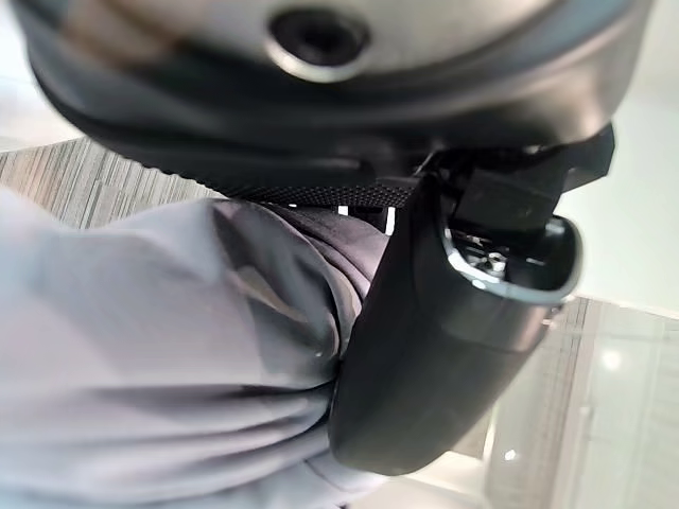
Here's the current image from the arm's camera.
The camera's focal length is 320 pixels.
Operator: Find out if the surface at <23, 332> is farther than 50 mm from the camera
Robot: Yes
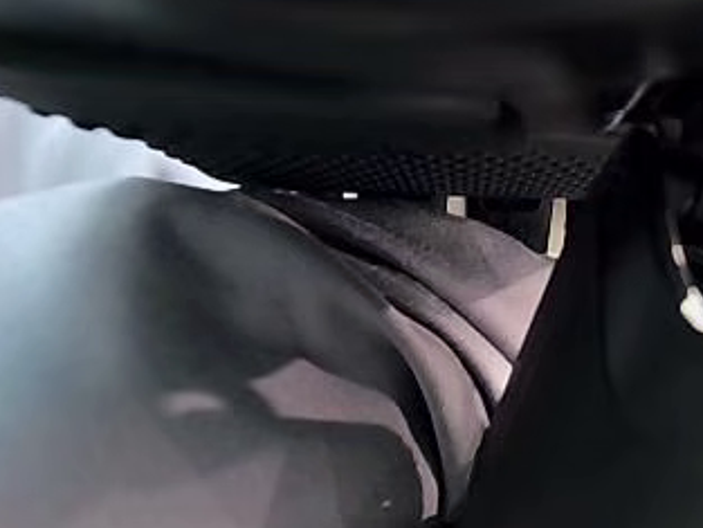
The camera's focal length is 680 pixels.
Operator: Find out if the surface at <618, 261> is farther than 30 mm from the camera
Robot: Yes
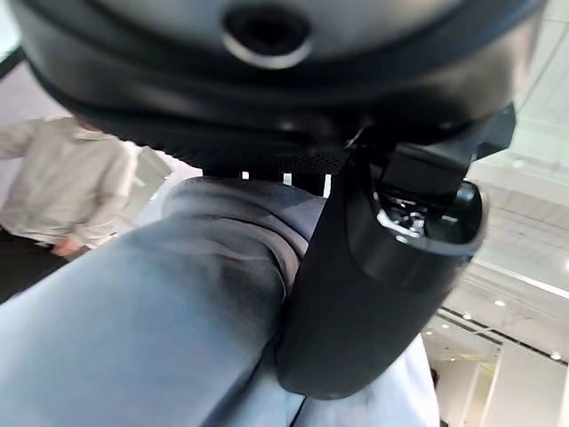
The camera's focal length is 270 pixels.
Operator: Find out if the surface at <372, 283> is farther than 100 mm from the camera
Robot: No
